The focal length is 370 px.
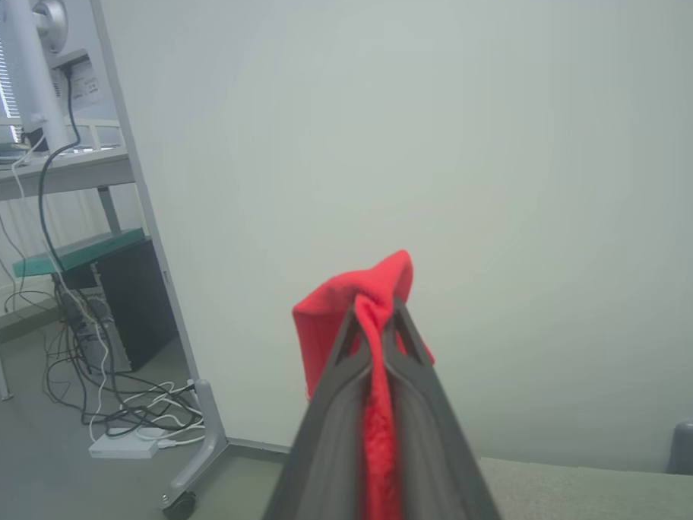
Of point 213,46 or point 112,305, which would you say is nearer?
point 213,46

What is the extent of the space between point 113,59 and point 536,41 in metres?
0.71

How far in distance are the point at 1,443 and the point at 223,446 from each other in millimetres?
834

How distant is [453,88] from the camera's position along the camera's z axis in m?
0.52

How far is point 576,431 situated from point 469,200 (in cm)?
43.9

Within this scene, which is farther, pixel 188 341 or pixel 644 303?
pixel 188 341

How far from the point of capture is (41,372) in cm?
165.2

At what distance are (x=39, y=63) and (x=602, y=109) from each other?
1.18 metres

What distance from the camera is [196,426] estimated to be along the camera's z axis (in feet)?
3.60

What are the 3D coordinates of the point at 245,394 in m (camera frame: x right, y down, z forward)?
(-0.230, 0.307, 0.859)

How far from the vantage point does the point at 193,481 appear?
0.85 meters

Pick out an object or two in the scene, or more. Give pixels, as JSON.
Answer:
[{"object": "red garment", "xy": [374, 282]}]

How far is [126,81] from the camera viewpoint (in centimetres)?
72.3

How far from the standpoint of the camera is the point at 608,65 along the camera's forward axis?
441mm

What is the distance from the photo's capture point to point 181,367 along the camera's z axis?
150.2cm

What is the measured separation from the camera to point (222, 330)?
2.696ft

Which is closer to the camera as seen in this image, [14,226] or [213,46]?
[213,46]

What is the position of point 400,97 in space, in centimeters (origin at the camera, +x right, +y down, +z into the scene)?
(7.9, -23.7, 55.2)
